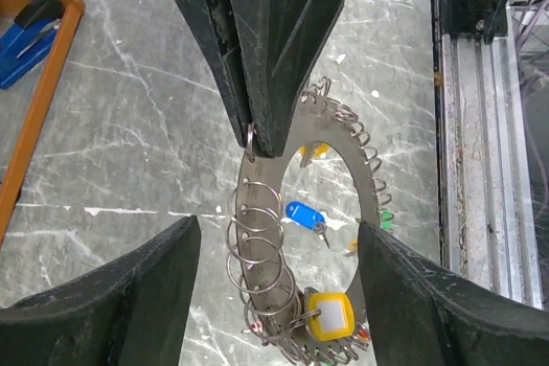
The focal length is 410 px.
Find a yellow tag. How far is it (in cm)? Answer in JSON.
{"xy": [336, 322], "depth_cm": 19.7}
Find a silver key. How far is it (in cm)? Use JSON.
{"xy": [319, 228], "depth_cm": 46.9}
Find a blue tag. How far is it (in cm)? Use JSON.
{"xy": [298, 212], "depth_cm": 47.7}
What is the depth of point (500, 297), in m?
0.086
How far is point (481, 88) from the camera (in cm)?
50.7
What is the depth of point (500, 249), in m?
0.436
